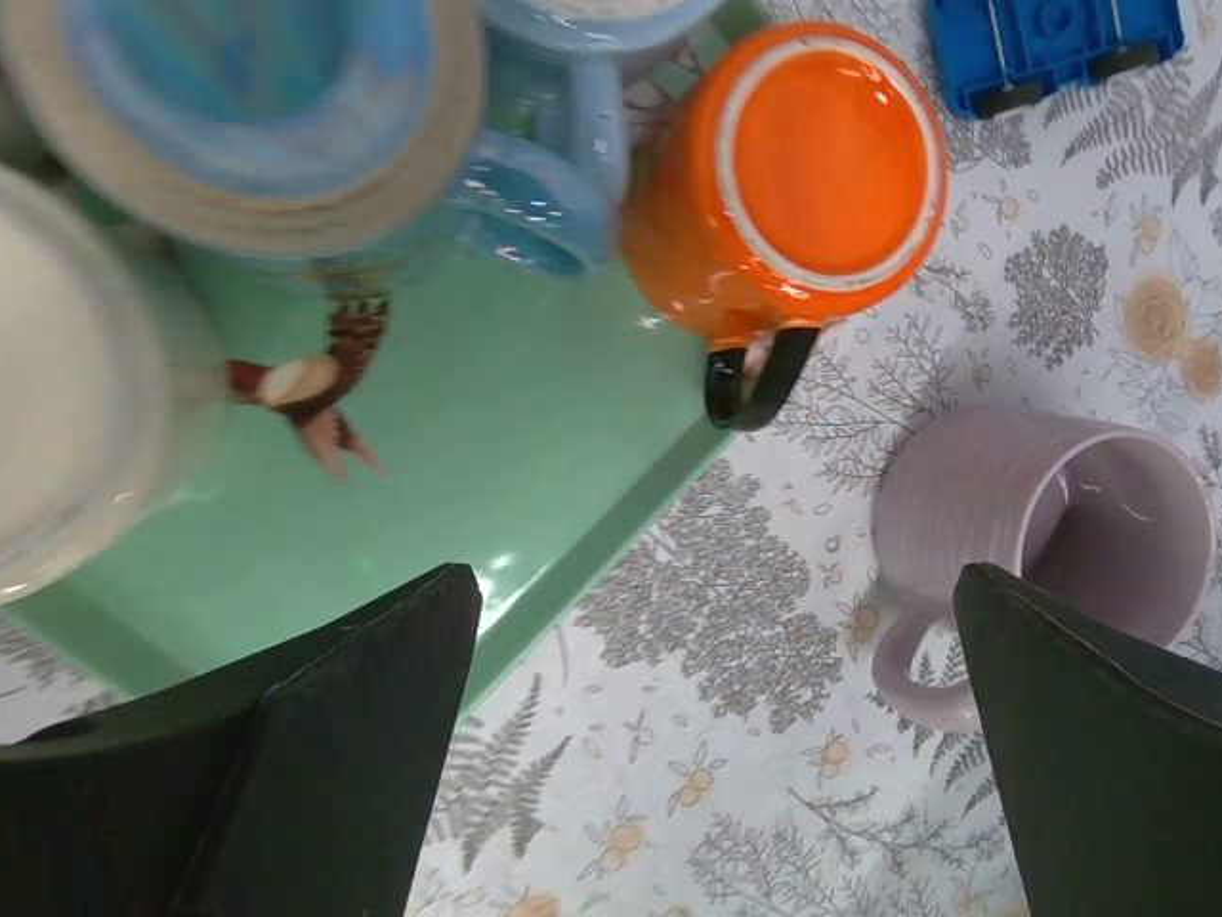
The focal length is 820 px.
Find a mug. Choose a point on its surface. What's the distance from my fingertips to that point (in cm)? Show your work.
Where the fingertips would meet: at (721, 571), depth ≈ 14.9 cm
Mug: at (1085, 486), depth ≈ 35.1 cm
Forward = object depth - fingertip depth = 35.1 - 14.9 = 20.2 cm
Right of the fingertips ≈ 15.3 cm
Down from the fingertips ≈ -1.1 cm
Distance = sqrt(forward^2 + right^2 + down^2) = sqrt(20.2^2 + 15.3^2 + (-1.1)^2) = 25.4 cm
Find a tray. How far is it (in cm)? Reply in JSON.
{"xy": [524, 402], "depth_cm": 29.1}
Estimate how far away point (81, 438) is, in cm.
17.7
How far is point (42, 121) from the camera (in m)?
0.149
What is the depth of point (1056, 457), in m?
0.274
